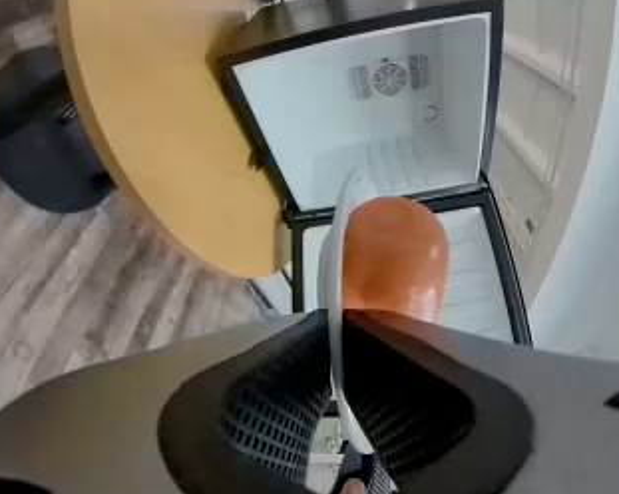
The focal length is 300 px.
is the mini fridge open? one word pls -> Yes
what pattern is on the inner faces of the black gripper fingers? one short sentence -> They have a grid of small rectangular openings.
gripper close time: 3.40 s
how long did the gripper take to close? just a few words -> 3.40 s
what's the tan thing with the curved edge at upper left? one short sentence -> It is a round-edged table.
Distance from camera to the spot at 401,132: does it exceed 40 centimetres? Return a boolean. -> true
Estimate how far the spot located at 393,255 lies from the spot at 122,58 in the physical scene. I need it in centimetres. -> 34.2
